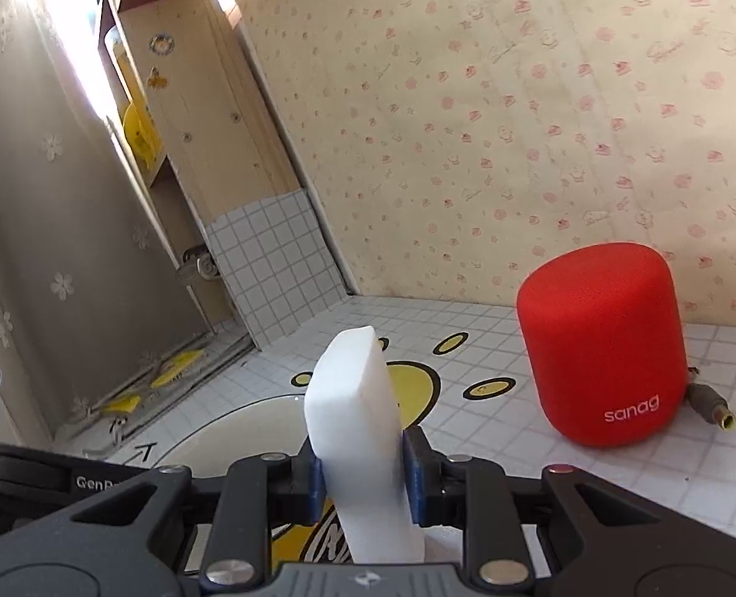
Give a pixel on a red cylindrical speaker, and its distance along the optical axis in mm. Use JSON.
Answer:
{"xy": [603, 349], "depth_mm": 171}

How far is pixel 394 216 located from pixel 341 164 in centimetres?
8.1

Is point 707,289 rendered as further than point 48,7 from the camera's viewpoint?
No

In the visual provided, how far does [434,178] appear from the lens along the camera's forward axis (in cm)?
38.6

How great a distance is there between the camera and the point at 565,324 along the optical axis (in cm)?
17.7

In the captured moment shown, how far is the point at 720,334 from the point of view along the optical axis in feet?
0.745

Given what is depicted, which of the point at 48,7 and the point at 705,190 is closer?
the point at 705,190

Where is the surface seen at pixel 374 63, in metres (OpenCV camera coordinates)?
(0.005, -0.196, 0.354)

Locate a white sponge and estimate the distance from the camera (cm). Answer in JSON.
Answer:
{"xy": [362, 437], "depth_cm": 10.5}

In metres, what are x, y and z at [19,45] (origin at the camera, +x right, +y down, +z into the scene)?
(-0.496, -0.372, 0.451)

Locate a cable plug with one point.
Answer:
(712, 409)

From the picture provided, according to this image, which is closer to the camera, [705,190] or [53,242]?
[705,190]

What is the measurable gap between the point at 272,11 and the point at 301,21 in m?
0.057

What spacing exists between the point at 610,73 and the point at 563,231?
124 mm

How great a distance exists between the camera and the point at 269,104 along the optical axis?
0.530 m

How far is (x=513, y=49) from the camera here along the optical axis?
0.848 ft

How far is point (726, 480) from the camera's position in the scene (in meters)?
0.141

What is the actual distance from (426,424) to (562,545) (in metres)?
0.217

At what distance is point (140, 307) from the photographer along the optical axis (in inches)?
25.31

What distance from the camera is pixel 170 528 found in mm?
67
